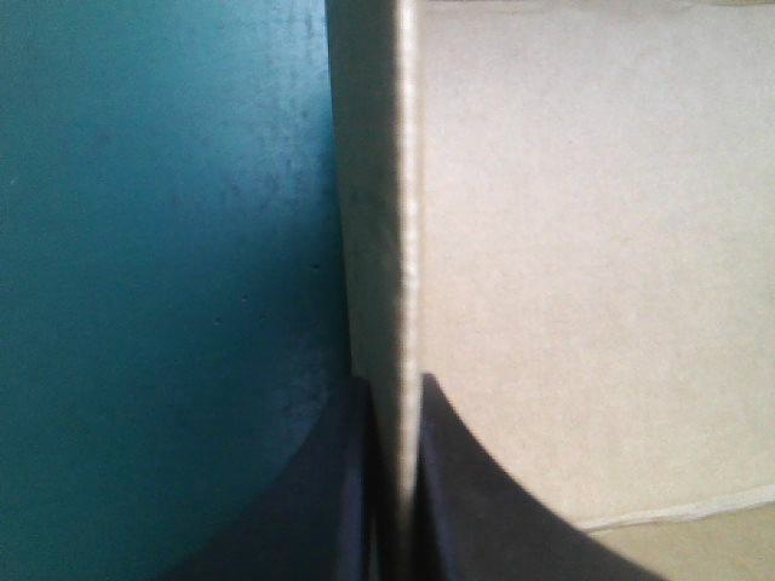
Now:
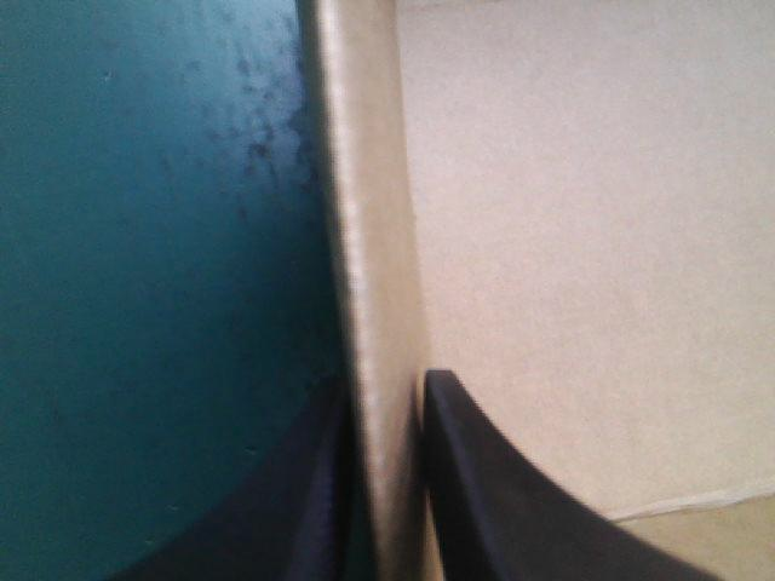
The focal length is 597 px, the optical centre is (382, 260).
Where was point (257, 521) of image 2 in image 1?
on the gripper
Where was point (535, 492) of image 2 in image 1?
on the gripper
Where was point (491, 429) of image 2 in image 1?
on the gripper
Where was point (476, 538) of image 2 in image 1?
on the gripper
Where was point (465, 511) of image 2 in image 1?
on the gripper
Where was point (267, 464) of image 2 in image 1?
on the gripper
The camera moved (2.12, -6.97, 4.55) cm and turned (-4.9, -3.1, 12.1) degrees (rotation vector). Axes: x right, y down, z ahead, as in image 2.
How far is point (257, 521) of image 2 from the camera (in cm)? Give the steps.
In image 1: it moves with the camera, so can't triangulate
Estimated depth ~ 7.0 cm
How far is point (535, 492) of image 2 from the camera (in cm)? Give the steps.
In image 1: it moves with the camera, so can't triangulate
Estimated depth ~ 7.5 cm
